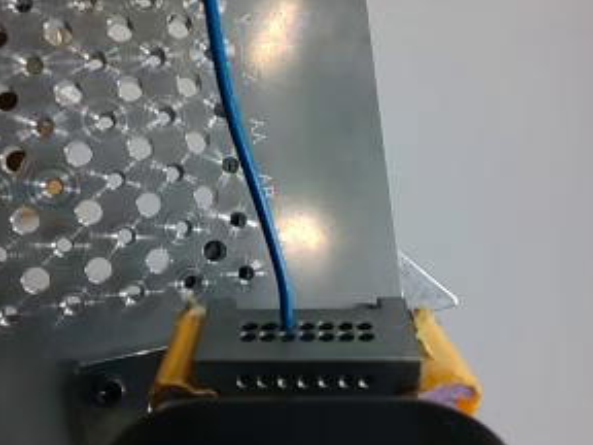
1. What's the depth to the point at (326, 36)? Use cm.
Relative to the camera, the point at (326, 36) sits at a depth of 23.6 centimeters.
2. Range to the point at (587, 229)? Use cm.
The point at (587, 229) has a depth from the camera of 30.0 centimeters.
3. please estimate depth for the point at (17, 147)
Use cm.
From where the picture was taken, the point at (17, 147) is about 20.5 centimeters away.
